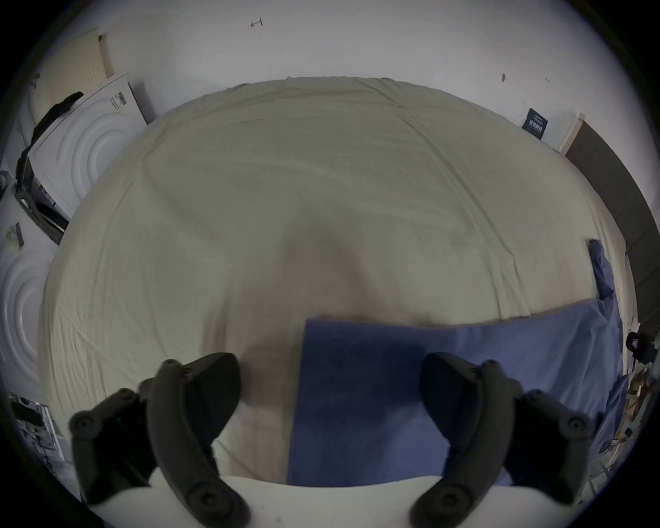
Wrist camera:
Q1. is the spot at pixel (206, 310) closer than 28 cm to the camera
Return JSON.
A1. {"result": true}

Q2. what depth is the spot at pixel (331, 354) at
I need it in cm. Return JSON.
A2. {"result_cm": 10.8}

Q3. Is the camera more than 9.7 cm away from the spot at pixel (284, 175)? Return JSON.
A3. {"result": true}

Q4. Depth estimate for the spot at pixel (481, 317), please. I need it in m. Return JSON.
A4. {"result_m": 0.112}

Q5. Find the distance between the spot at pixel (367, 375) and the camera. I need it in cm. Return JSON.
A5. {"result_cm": 10.1}

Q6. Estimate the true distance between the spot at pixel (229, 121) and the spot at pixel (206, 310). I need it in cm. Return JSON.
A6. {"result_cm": 33.6}

